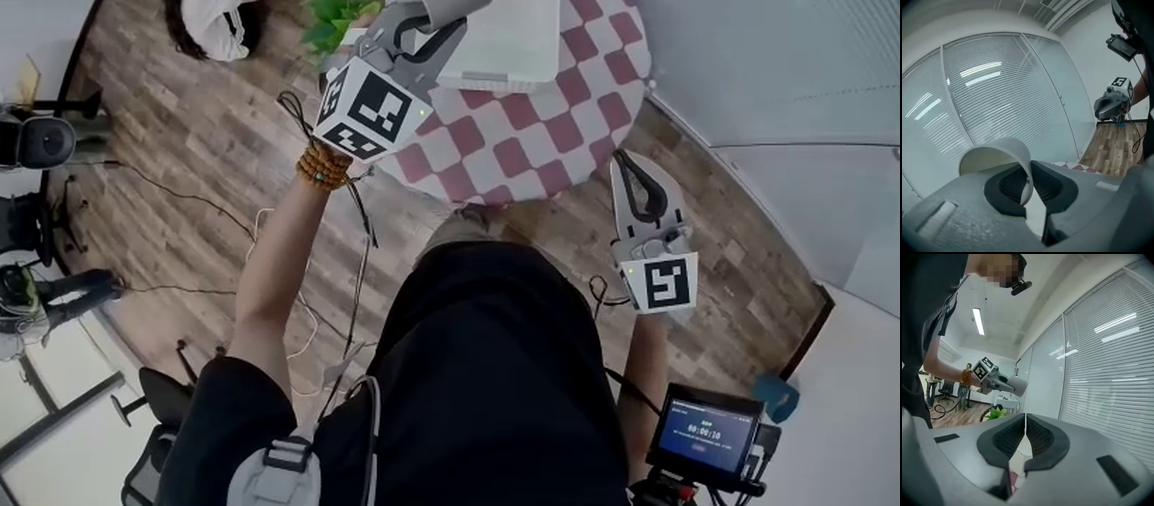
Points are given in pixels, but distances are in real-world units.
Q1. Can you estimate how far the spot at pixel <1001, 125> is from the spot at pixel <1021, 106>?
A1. about 25.7 centimeters

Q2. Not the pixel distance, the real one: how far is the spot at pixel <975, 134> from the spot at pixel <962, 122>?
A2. about 14.5 centimeters

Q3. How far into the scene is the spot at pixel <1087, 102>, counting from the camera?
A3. about 139.5 centimeters

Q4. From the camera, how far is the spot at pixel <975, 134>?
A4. about 53.2 centimeters

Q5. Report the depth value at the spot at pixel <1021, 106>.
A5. about 70.5 centimeters

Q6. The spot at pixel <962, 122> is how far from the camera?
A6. about 48.3 centimeters

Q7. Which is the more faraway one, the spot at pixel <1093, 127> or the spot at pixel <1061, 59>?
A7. the spot at pixel <1093, 127>

